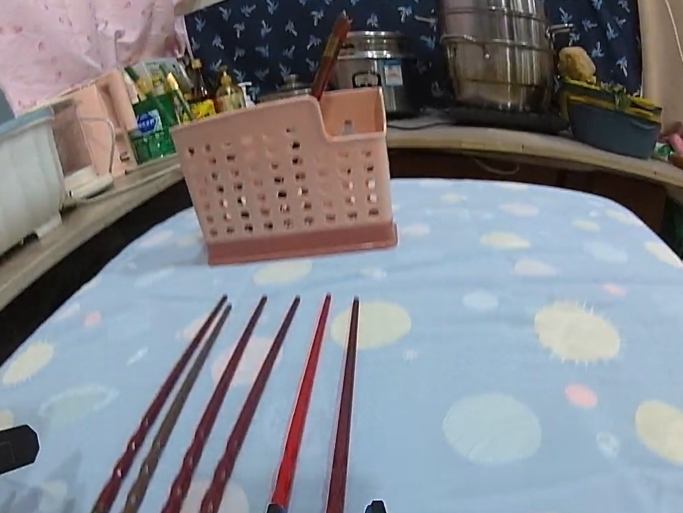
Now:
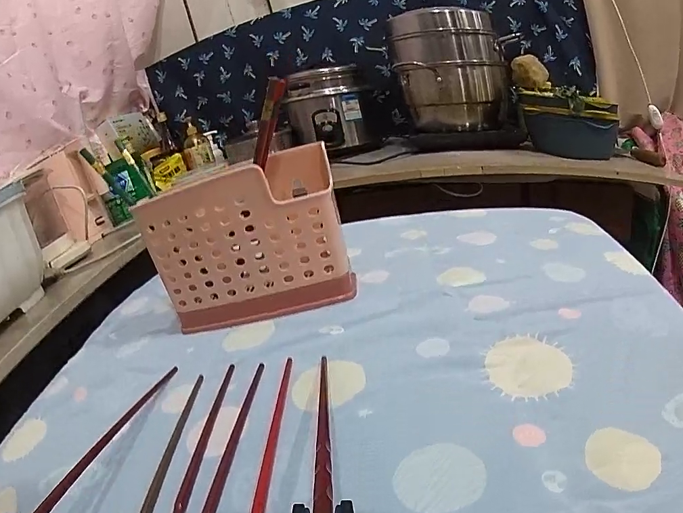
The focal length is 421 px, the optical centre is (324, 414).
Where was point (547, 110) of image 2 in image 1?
[592, 101]
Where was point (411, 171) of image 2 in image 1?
[451, 140]
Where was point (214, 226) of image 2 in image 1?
[259, 155]
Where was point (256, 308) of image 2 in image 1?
[293, 244]
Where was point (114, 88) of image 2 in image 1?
[151, 31]
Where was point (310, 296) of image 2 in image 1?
[350, 239]
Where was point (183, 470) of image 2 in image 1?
[207, 398]
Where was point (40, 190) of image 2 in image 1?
[67, 119]
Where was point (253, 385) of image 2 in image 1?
[288, 317]
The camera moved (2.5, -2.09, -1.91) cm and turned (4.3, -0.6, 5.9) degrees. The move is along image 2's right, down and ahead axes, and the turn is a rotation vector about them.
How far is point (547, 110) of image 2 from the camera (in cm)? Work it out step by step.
Match in image 1: (592, 101)
Lens distortion: too large to triangulate
Depth ≈ 59.3 cm
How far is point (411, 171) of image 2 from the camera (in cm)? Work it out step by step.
Match in image 1: (451, 140)
Lens distortion: too large to triangulate
Depth ≈ 66.8 cm
